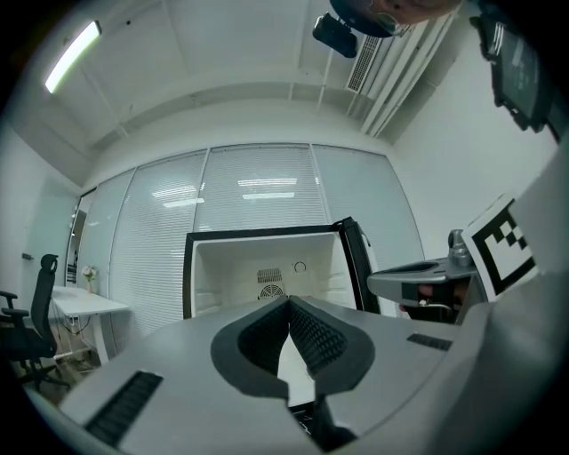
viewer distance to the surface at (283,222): 102.3 cm
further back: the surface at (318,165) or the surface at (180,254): The surface at (318,165)
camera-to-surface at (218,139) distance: 124.4 cm
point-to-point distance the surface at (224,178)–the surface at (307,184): 74.6 cm
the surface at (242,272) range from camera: 47.3 cm
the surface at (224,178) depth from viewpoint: 110.3 cm
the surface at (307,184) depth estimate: 115.5 cm
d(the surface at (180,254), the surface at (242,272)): 75.9 cm
